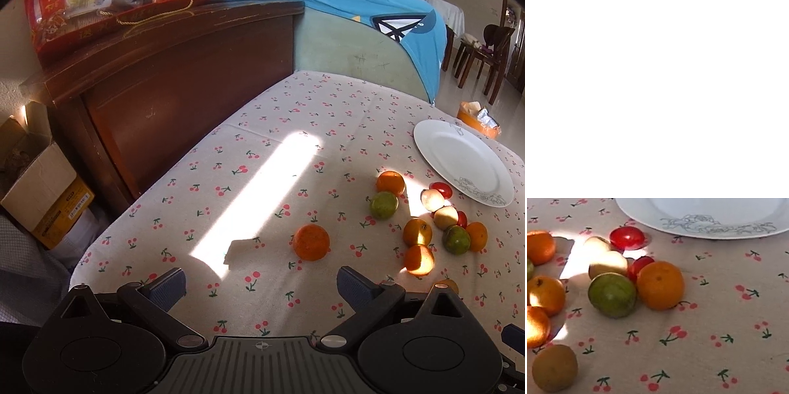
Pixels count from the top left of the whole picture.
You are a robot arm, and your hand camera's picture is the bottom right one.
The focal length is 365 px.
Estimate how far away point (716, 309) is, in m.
0.241
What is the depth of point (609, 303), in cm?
23.9
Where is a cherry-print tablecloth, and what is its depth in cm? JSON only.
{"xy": [783, 310], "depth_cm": 23.3}
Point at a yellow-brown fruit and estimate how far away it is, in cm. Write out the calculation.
Location: (555, 368)
Opposite edges: (532, 375), (577, 360)
Apparent size = √((577 − 532)² + (375 − 360)²) = 47 px
Actual size ≈ 2.8 cm
Depth = focal length × actual size / apparent size = 365 × 2.8 / 47 = 21.7 cm
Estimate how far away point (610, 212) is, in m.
0.350
